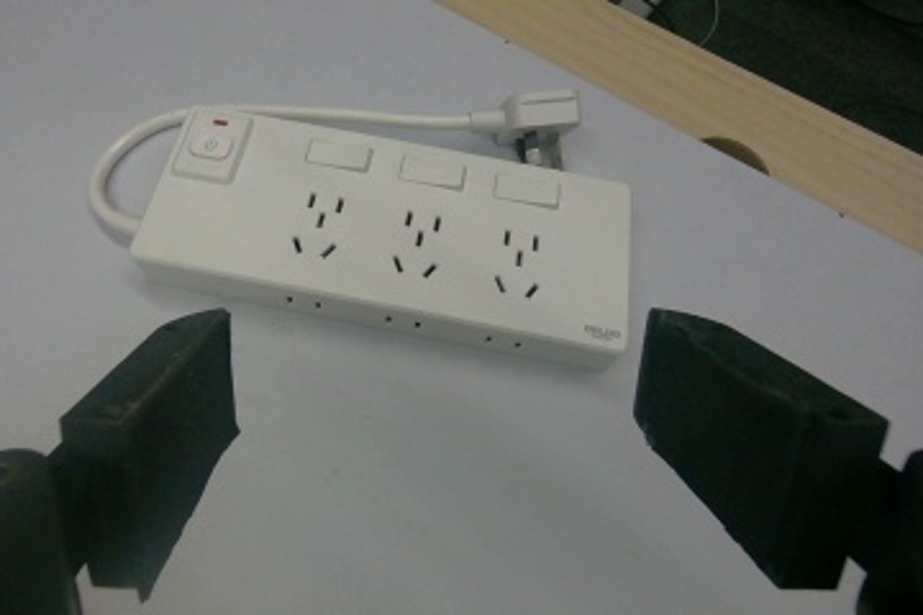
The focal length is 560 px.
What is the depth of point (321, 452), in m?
0.230
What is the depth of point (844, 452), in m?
0.063
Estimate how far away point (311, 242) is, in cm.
24.0
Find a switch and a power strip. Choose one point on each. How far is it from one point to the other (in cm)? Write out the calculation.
Switch: pixel (349, 157), depth: about 25.7 cm
Power strip: pixel (375, 231), depth: about 24.3 cm
Gap across the image: about 3.8 cm
Depth gap = 25.7 - 24.3 = 1.4 cm
Total distance = sqrt(gap across the image^2 + depth gap^2) = sqrt(3.8^2 + 1.4^2) = 4.0 cm
